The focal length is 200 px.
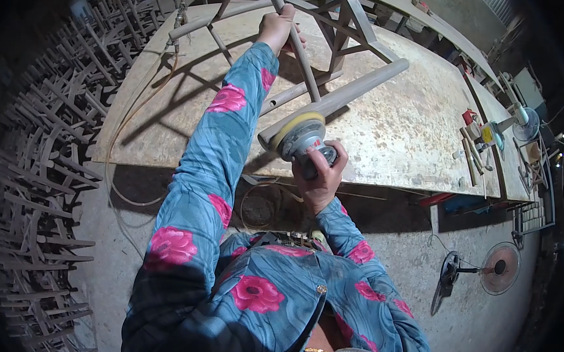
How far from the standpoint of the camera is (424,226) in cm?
140.2

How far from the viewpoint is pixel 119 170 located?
3.974 ft

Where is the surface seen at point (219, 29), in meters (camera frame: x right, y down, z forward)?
(-0.313, -0.764, 0.806)

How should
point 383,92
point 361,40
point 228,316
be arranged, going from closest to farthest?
point 228,316
point 361,40
point 383,92

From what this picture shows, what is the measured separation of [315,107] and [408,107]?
2.343 feet

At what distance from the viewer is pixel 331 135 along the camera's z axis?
693 millimetres

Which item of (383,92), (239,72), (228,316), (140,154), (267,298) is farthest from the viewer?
(383,92)

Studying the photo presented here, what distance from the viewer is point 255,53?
252 mm

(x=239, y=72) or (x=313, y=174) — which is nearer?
(x=239, y=72)

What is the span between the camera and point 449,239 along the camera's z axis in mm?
1360

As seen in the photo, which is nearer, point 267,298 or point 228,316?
point 228,316

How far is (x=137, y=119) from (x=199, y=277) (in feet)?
2.458

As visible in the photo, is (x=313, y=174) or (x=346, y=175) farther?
(x=346, y=175)

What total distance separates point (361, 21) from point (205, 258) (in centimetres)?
72.5

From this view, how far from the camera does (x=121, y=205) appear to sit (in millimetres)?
1164

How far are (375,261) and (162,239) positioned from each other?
0.366 metres

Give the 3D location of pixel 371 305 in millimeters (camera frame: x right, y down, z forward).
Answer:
(118, 165, 200)

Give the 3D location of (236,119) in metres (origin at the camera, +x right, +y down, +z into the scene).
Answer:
(-0.056, -0.071, 0.241)

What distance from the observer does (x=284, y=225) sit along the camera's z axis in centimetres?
130.9

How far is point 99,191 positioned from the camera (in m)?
1.147

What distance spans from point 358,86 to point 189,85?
63.9 cm

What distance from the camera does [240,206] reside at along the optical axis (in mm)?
1208

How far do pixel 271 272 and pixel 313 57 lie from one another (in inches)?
35.23
